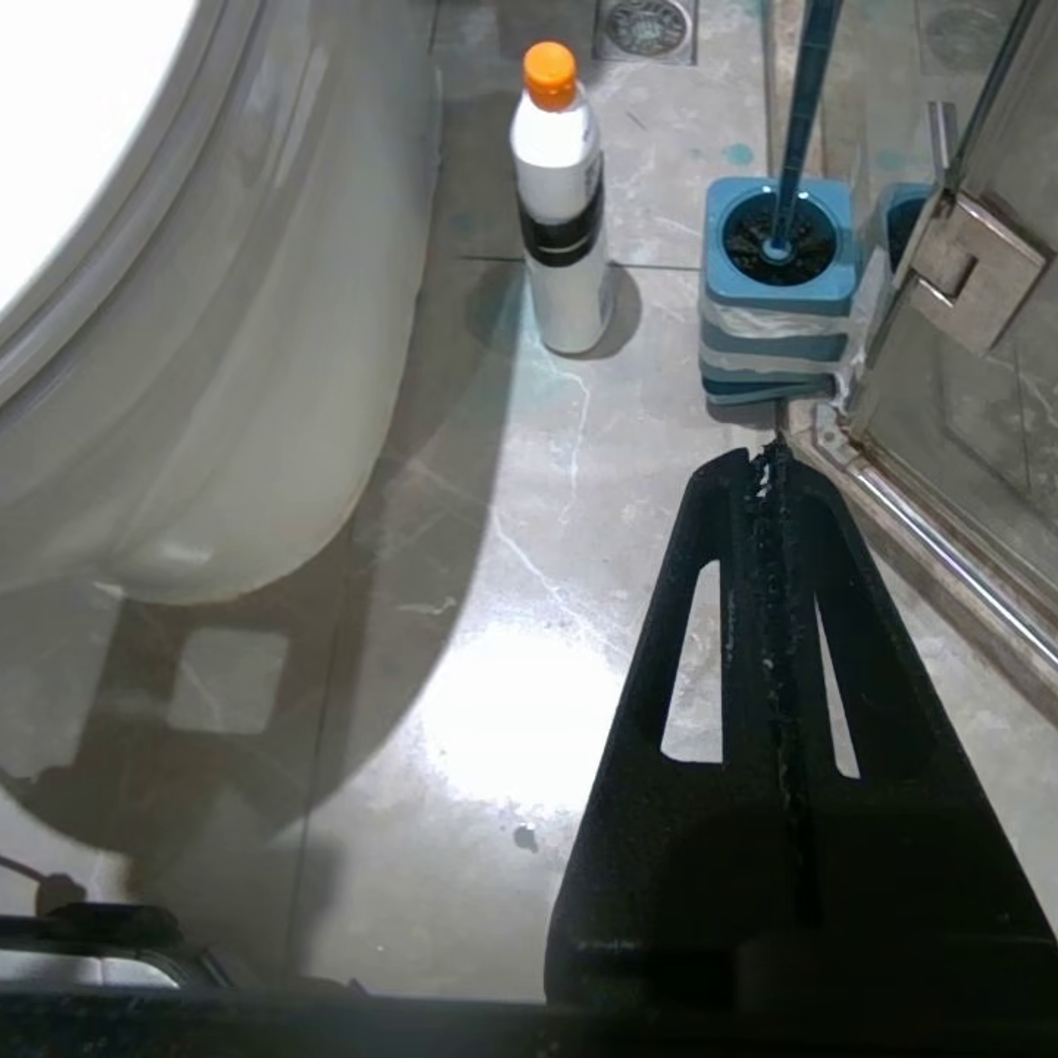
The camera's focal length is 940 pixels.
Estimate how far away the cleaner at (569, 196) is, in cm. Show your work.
Real size ≈ 5.5 cm
Opposite edges: (519, 203), (602, 193)
Size in the image = √((602 − 519)² + (203 − 193)²) = 84 px
Depth = focal length × real size / size in the image = 940 × 5.5 / 84 = 61.5 cm
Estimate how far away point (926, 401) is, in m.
0.582
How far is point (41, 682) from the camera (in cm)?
68.8
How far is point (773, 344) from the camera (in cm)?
64.7
